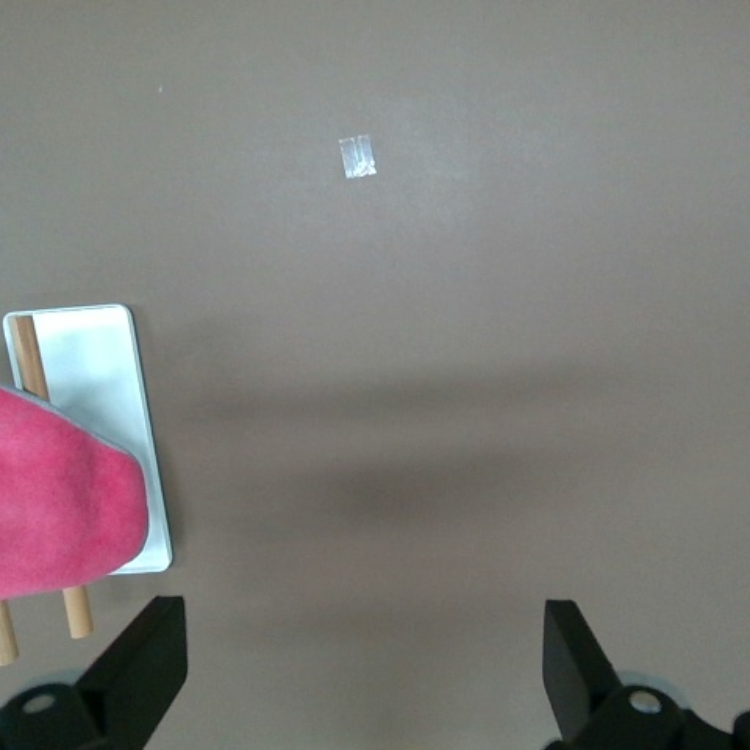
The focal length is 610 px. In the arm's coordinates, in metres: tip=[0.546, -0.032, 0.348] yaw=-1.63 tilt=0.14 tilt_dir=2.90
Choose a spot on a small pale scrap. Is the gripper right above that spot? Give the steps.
Small pale scrap: at (358, 158)
Where the gripper would land: (404, 363)
Gap right in the image ≈ -0.033 m
Gap up in the image ≈ 0.163 m
Image right, in the arm's axes = (cos(yaw), sin(yaw)) = (cos(-1.63), sin(-1.63)) = (-0.059, -0.998)
Image up, in the arm's axes = (-sin(yaw), cos(yaw)) = (0.998, -0.059)
Move = gap right × image right + gap up × image up = -0.033 × (-0.059, -0.998) + 0.163 × (0.998, -0.059) = (0.165, 0.023) m
New position = tip + move = (0.546, -0.032) + (0.165, 0.023) = (0.711, -0.009) m
Length of the move = √(0.165² + 0.023²) = 0.167 m
Lined up (within 0.02 m)? 0.167 ≥ 0.02, so no
